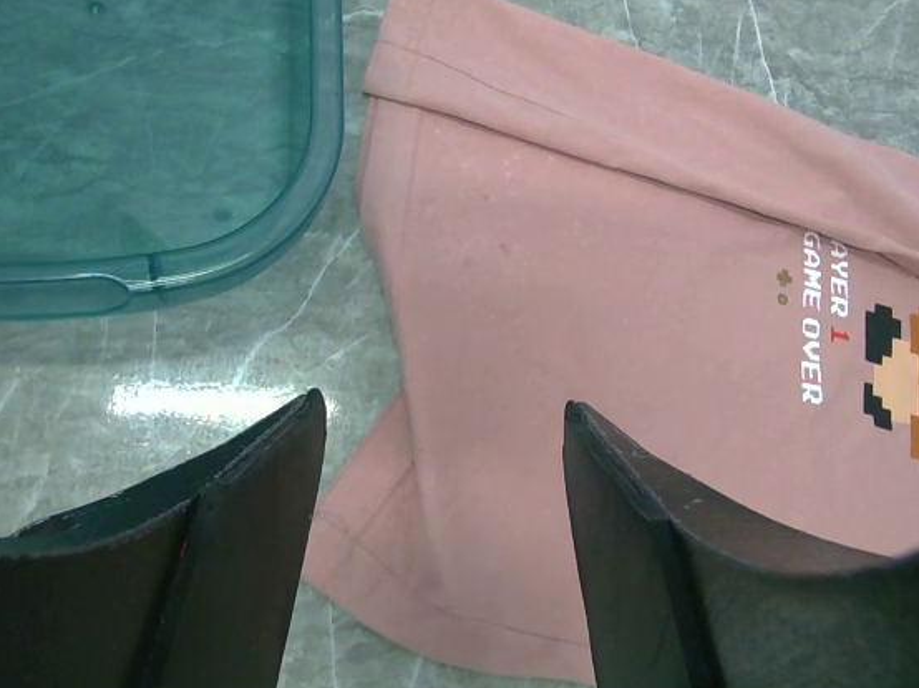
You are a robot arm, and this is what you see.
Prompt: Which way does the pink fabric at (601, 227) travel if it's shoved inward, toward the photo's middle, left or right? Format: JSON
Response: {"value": "left"}

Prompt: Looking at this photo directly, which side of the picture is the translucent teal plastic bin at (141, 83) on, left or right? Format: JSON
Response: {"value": "left"}

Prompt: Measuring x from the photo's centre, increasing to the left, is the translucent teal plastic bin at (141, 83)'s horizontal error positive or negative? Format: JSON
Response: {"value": "positive"}

